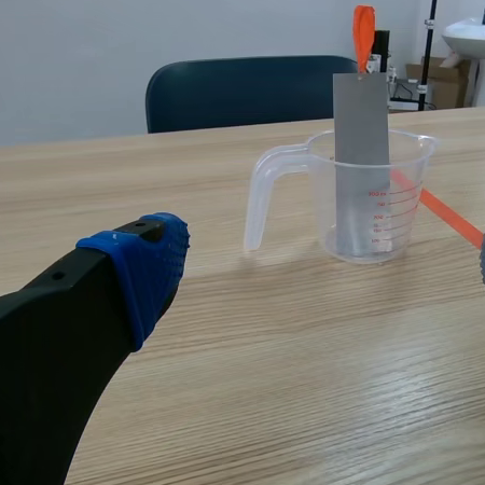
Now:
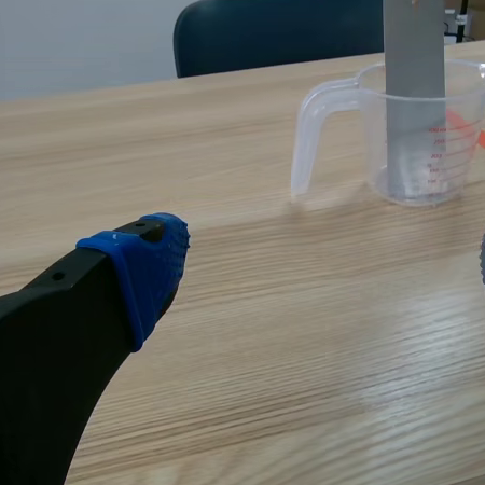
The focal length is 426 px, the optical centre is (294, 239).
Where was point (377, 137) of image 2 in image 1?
[325, 198]
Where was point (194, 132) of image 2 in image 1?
[157, 186]
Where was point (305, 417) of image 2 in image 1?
[239, 475]
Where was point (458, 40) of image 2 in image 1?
[420, 107]
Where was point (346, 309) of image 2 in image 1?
[289, 364]
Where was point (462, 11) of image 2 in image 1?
[423, 81]
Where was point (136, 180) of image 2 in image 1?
[93, 232]
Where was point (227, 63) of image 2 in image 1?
[197, 121]
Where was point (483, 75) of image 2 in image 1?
[421, 146]
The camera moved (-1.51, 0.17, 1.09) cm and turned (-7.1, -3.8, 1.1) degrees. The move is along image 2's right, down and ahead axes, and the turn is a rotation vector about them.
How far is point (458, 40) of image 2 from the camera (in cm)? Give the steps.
In image 1: (420, 107)
Lens distortion: small
Corrected for the turn = (420, 107) rotated by (7.1, 3.8, -1.1) degrees = (455, 40)
Disparity in x = 455 - 458 = -3 px, too small to triangulate
Estimated depth ≈ 186.9 cm
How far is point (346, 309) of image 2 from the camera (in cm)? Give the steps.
In image 1: (289, 364)
Lens distortion: small
Corrected for the turn = (289, 364) rotated by (7.1, 3.8, -1.1) degrees = (319, 308)
Disparity in x = 319 - 346 = -27 px
Pixels from centre = 319 - 294 = 25 px
Depth = (focal length · move right - pixels from centre · move ahead) / disparity = (426 · (-1.51) - 25 · 1.09) / (-27) = (-643.26 - 27.25) / (-27) = -670.51 / (-27) = 24.8 cm
